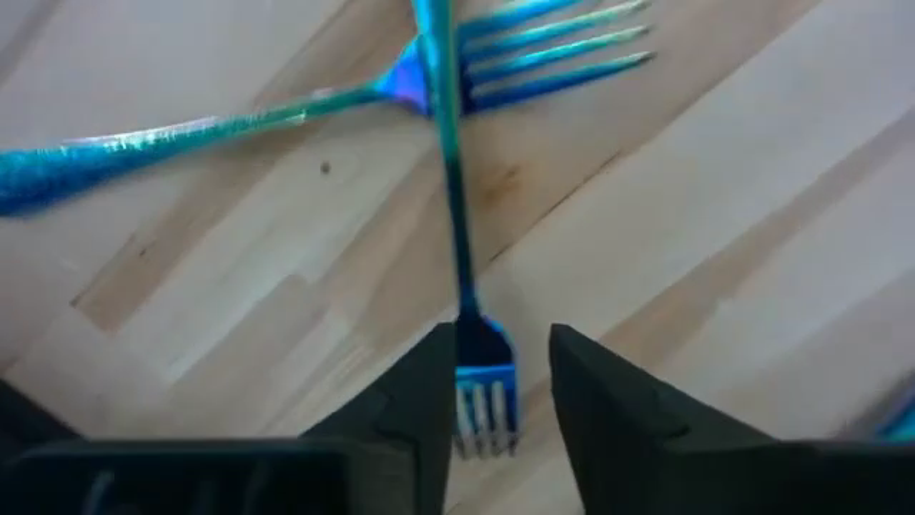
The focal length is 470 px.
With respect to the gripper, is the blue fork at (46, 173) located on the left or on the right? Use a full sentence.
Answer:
Aligning the TCP with the blue fork at (46, 173) requires a shift to the left.
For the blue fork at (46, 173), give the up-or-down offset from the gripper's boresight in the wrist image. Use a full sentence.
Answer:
From the hand camera's perspective, the blue fork at (46, 173) is offset from the gripper centerline by 0.03 metres up.
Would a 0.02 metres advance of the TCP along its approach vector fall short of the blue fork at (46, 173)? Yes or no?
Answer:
Yes
